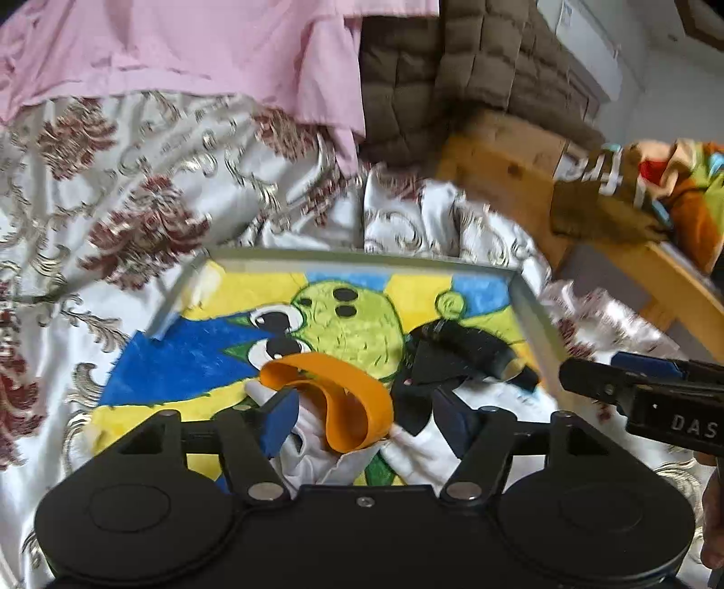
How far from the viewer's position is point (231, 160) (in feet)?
1.368

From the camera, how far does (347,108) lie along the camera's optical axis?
545mm

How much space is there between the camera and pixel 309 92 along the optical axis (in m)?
0.525

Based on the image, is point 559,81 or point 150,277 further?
point 559,81

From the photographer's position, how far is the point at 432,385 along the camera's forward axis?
0.225 metres

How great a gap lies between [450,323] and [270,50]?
2.645 feet

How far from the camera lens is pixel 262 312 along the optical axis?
1.031 feet

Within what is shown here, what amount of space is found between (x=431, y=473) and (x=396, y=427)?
39 millimetres

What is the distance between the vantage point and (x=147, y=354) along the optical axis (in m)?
0.226

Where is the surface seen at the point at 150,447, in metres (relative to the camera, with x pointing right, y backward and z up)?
(-0.060, -0.075, -0.037)

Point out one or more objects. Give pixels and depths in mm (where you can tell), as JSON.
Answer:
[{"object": "painted tray", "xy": [534, 308], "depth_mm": 317}, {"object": "orange band", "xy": [343, 399]}, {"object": "black cloth", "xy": [457, 357], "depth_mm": 229}]

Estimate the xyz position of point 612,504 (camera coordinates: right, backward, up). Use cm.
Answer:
(4.9, -4.5, -3.8)

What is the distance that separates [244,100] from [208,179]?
0.636 feet

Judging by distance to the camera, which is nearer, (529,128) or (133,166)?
(133,166)

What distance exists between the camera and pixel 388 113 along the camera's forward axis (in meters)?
0.559

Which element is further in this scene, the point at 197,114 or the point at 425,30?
the point at 425,30

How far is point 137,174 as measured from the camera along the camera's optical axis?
34.0cm

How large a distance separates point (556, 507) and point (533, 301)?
308 millimetres
